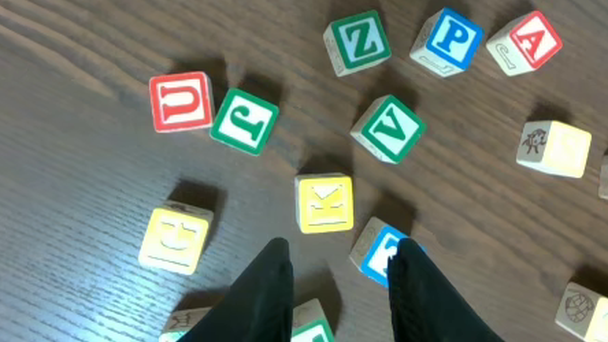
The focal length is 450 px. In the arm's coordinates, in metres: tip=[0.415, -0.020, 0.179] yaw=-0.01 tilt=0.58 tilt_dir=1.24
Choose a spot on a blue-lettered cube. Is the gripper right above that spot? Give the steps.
Blue-lettered cube: pixel (451, 36)
Where the gripper would land: (274, 188)
Offset right in the image ≈ 0.103 m
Offset up in the image ≈ 0.094 m
Image right, in the arm's axes = (cos(yaw), sin(yaw)) = (cos(-0.01), sin(-0.01)) = (1.000, -0.010)
Image up, in the arm's axes = (-sin(yaw), cos(yaw)) = (0.010, 1.000)
Move = offset right × image right + offset up × image up = 0.103 × (1.000, -0.010) + 0.094 × (0.010, 1.000) = (0.104, 0.093) m
New position = tip + move = (0.415, -0.020) + (0.104, 0.093) = (0.519, 0.073) m
Distance to move = √(0.104² + 0.093²) = 0.140 m
Lined up (within 0.02 m)? 0.140 ≥ 0.02, so no
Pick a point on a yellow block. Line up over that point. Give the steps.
Yellow block: pixel (323, 190)
Where the gripper would land: (274, 188)
Offset right in the image ≈ 0.026 m
Offset up in the image ≈ 0.001 m
Image right, in the arm's axes = (cos(yaw), sin(yaw)) = (cos(-0.01), sin(-0.01)) = (1.000, -0.010)
Image up, in the arm's axes = (-sin(yaw), cos(yaw)) = (0.010, 1.000)
Move = offset right × image right + offset up × image up = 0.026 × (1.000, -0.010) + 0.001 × (0.010, 1.000) = (0.026, 0.001) m
New position = tip + move = (0.415, -0.020) + (0.026, 0.001) = (0.441, -0.019) m
Distance to move = √(0.026² + 0.001²) = 0.026 m
Lined up before moving (within 0.02 m)? 0.026 ≥ 0.02, so no
